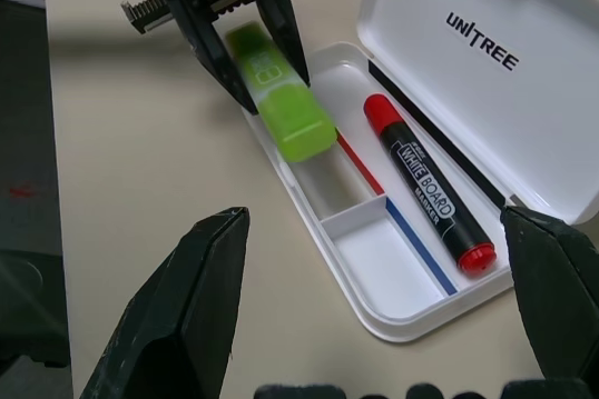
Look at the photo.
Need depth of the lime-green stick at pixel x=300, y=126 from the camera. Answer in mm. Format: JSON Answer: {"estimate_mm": 192}
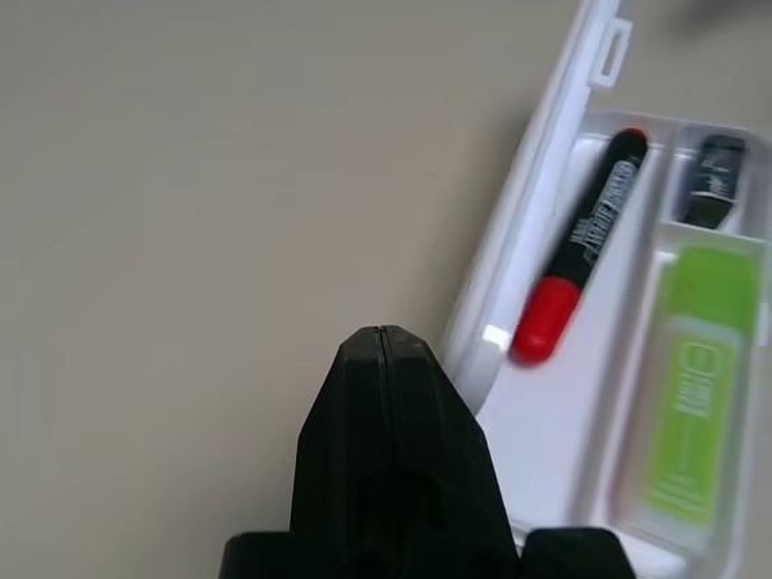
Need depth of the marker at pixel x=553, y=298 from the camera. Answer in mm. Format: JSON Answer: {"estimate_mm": 195}
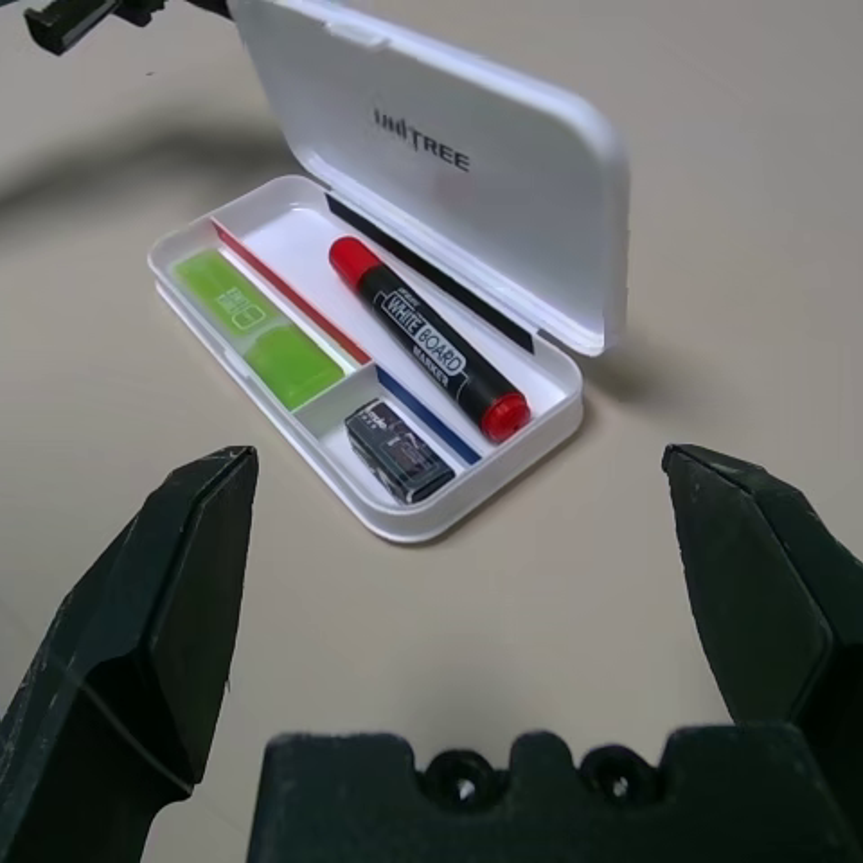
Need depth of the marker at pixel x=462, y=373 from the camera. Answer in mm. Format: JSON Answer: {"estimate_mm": 232}
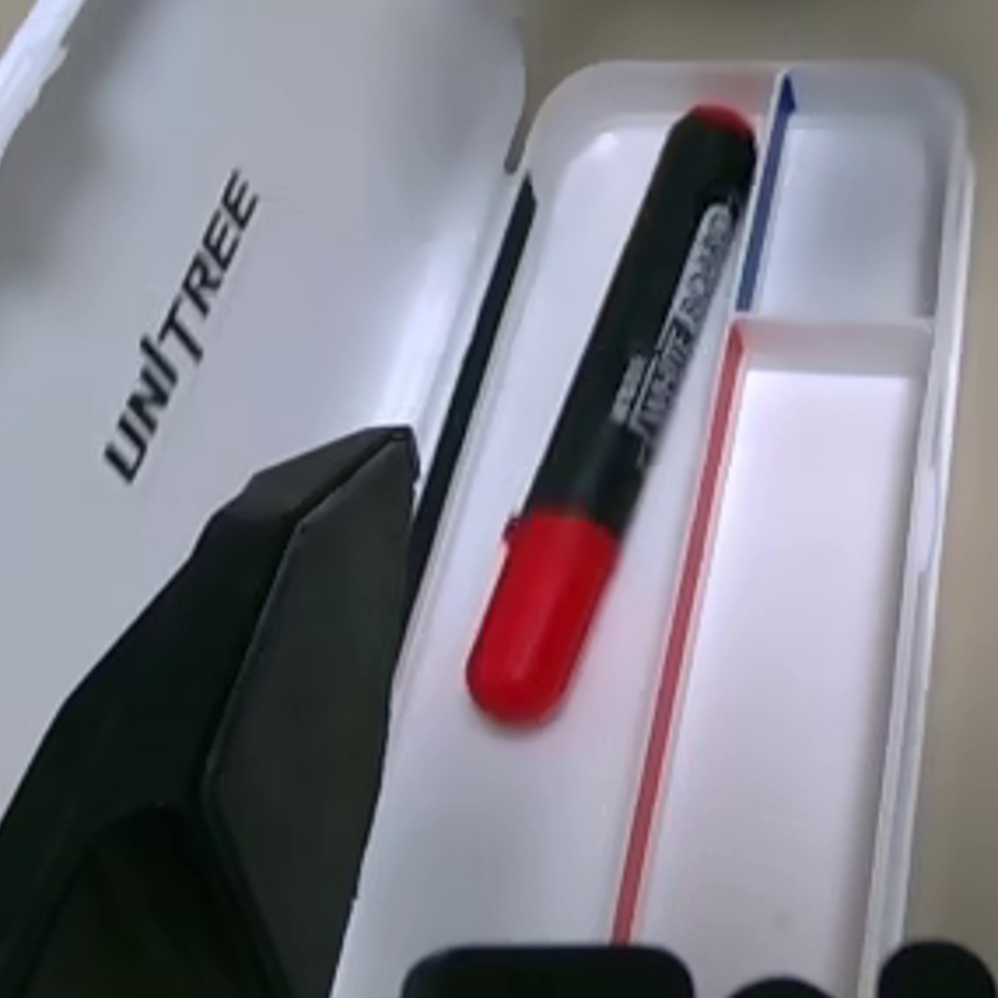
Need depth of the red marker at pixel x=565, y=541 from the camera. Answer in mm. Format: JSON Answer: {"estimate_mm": 222}
